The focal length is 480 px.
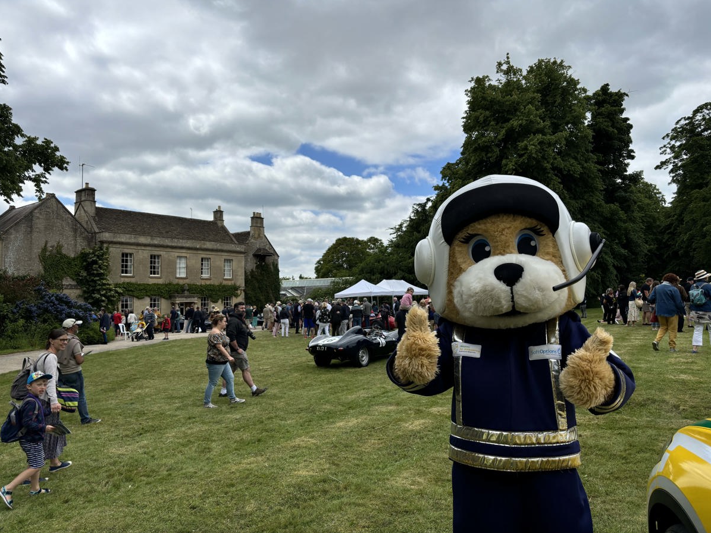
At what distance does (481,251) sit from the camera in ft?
8.07

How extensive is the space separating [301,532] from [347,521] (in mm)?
400

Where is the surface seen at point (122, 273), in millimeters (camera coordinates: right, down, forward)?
(-17215, 556, 35790)

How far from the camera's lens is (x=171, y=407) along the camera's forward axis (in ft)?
29.6

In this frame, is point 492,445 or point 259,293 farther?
point 259,293

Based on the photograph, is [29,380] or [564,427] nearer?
[564,427]

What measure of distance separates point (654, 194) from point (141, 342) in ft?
165

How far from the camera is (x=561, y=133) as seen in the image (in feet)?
79.6

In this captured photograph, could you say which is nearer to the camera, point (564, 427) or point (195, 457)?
point (564, 427)

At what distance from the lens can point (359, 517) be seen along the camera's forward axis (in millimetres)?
4191

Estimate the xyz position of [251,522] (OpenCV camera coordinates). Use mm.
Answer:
(-902, 2231, 4211)

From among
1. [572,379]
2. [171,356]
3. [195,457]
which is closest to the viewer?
[572,379]

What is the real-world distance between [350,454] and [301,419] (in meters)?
2.01

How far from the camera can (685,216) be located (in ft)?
103

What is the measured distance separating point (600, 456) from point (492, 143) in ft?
74.2

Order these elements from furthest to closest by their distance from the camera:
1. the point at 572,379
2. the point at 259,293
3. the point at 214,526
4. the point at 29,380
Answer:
1. the point at 259,293
2. the point at 29,380
3. the point at 214,526
4. the point at 572,379

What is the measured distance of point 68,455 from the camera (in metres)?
6.39

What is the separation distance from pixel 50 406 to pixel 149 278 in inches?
1333

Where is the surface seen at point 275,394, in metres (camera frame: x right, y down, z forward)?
(-1.63, 2.59, 9.81)

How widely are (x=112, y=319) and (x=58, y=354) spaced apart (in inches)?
1021

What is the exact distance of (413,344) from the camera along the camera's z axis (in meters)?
2.44

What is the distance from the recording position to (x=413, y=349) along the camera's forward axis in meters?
2.43

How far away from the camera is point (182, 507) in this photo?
15.1 feet
